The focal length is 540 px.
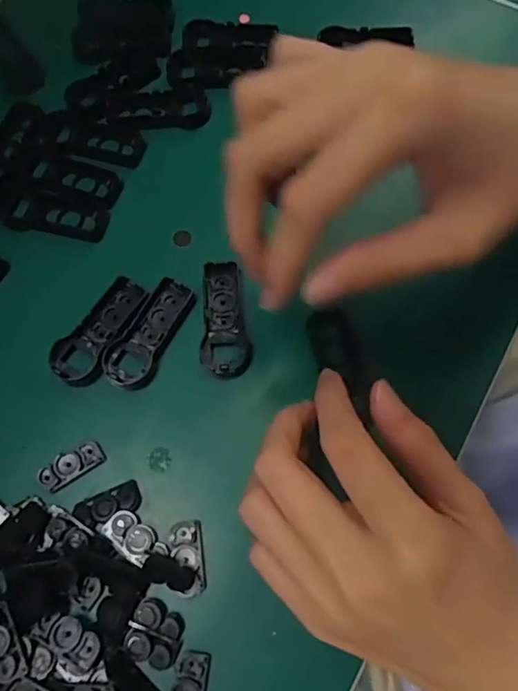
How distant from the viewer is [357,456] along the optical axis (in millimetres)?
170

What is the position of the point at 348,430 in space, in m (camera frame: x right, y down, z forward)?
(0.029, 0.027, 0.177)

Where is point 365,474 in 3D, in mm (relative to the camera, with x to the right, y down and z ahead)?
(33, 40, 167)

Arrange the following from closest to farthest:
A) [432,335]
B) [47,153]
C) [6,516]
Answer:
1. [6,516]
2. [432,335]
3. [47,153]

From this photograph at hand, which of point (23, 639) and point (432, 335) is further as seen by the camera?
point (432, 335)

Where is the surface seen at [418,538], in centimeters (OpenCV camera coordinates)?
(4.6, 5.5, 15.6)

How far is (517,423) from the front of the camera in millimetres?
394

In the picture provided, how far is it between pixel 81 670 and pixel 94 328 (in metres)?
0.139

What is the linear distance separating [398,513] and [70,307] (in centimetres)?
27.3

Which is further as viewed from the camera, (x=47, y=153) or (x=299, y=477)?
(x=47, y=153)

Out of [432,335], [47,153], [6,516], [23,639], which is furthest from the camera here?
[47,153]

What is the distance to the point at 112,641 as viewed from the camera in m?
0.206

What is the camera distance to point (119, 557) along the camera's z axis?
0.712ft

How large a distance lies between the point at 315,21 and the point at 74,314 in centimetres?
24.3

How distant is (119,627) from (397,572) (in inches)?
4.51

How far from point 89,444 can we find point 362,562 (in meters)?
0.132

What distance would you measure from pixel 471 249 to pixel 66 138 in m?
0.221

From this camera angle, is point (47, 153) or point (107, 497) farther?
point (47, 153)

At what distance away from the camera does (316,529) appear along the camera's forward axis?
0.167 m

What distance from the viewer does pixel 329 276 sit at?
0.178m

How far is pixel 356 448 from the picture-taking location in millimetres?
172

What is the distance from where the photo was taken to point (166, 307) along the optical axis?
259mm

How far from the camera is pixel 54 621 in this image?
0.685ft
